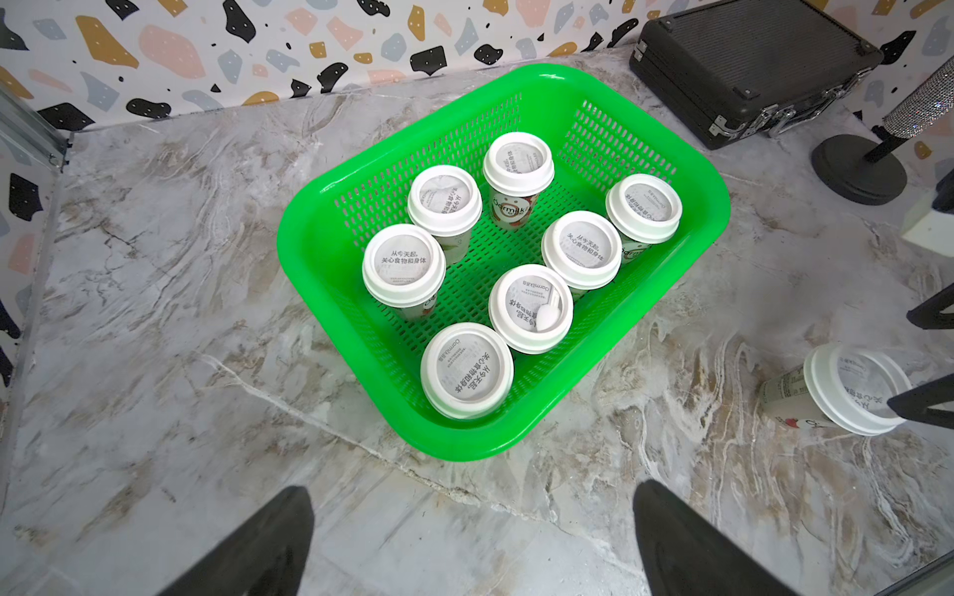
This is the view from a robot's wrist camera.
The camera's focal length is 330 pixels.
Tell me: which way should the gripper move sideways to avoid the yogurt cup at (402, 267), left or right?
Right.
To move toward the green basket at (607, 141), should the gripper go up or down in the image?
Up.
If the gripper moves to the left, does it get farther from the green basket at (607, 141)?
Yes.
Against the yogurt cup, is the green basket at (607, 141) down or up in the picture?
Up.
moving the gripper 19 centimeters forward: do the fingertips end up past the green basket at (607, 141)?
No.
